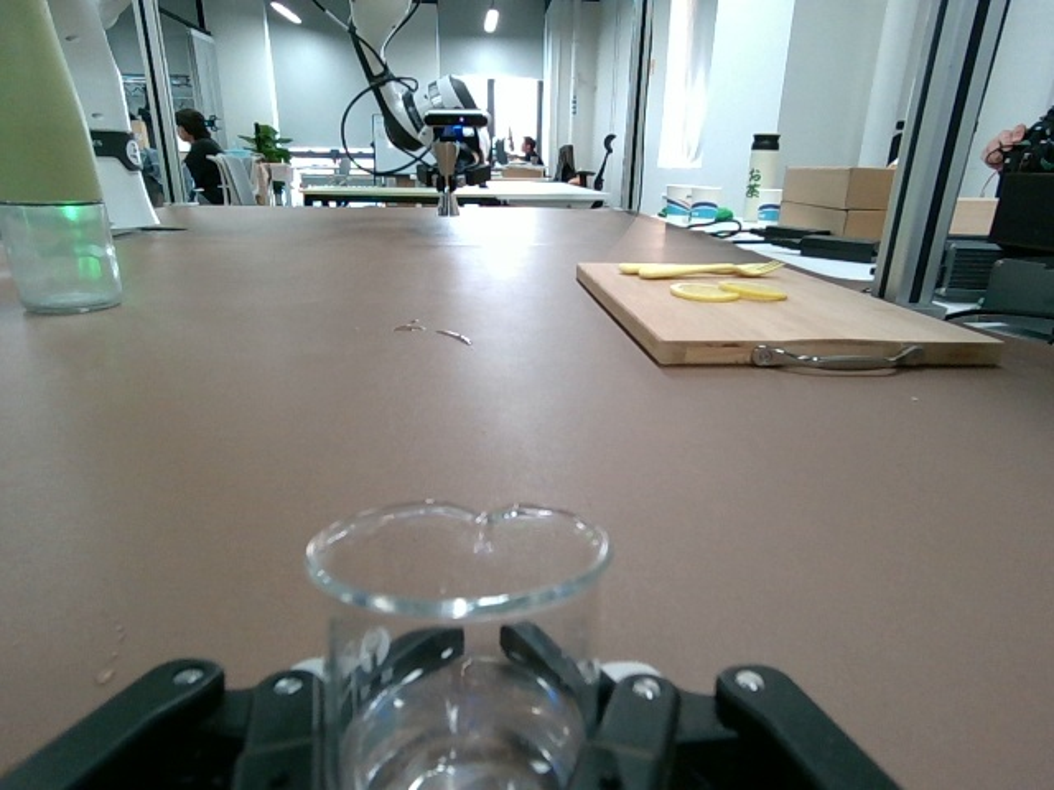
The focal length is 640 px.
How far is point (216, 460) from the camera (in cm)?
26.7
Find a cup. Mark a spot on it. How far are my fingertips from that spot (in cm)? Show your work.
Where the fingertips would meet: pixel (489, 629), depth ≈ 16.4 cm
Cup: pixel (463, 667), depth ≈ 12.8 cm
Ahead = object depth - fingertip depth = 12.8 - 16.4 = -3.6 cm
Right of the fingertips ≈ -0.3 cm
Down from the fingertips ≈ -0.5 cm
Straight-line distance = sqrt(ahead^2 + right^2 + down^2) = sqrt((-3.6)^2 + (-0.3)^2 + (-0.5)^2) = 3.6 cm
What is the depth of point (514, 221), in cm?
136.3
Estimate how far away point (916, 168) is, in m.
0.551
